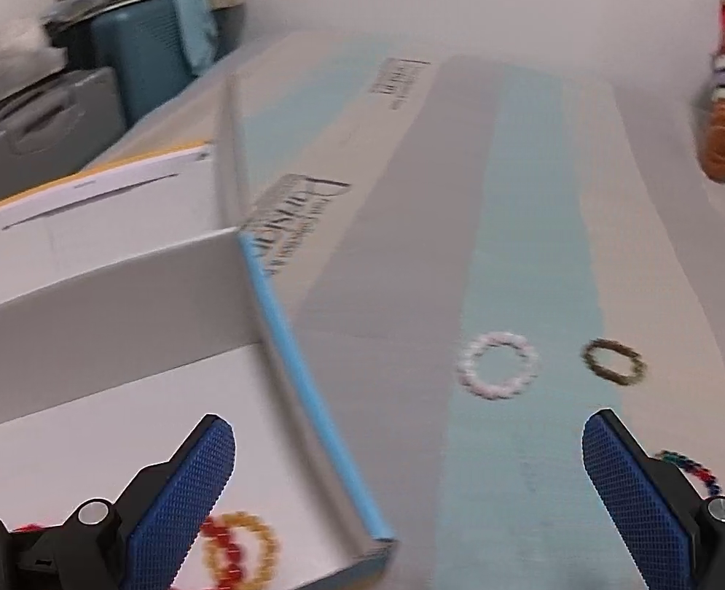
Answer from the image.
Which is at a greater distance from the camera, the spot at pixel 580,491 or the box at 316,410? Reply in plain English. The spot at pixel 580,491 is further away.
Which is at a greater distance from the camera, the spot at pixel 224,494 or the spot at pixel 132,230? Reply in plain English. The spot at pixel 132,230 is further away.
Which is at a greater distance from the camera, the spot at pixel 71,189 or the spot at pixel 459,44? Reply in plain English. The spot at pixel 459,44 is further away.
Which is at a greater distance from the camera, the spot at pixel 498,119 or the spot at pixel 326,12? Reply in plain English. The spot at pixel 326,12 is further away.
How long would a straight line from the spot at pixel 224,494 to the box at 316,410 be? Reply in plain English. About 138 mm.
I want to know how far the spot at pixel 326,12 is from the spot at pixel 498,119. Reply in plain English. Somewhere around 650 mm.
